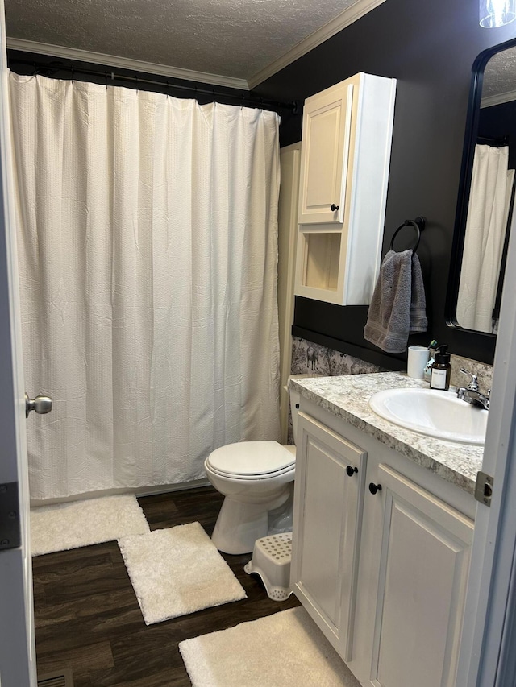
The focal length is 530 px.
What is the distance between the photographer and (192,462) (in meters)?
3.03

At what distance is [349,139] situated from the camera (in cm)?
211

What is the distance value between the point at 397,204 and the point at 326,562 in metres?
1.38

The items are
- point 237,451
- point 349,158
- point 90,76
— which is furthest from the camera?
point 90,76

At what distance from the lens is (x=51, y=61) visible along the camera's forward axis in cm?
283

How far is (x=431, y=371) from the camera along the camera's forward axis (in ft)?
6.07

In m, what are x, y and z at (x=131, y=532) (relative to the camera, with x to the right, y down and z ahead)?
(-0.62, 0.92, 2.56)

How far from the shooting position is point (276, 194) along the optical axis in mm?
2975

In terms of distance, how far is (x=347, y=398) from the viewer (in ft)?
5.58

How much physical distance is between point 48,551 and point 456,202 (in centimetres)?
225

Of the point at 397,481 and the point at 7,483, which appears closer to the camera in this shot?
the point at 7,483

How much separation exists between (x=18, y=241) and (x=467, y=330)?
6.70 feet

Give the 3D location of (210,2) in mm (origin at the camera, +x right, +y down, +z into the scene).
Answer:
(-202, -1464, 2264)

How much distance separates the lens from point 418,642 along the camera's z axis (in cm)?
132

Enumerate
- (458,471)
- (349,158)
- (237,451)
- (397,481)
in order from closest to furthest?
1. (458,471)
2. (397,481)
3. (349,158)
4. (237,451)

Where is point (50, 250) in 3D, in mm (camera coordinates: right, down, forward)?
(-1008, -450, 2566)

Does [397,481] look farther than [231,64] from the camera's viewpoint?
No

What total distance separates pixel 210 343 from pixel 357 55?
1.58 meters

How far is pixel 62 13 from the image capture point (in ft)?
7.89

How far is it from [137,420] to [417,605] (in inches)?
74.2

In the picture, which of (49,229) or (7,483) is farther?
(49,229)

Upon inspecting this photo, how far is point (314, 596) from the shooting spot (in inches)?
72.6

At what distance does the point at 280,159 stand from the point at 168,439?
1734 mm
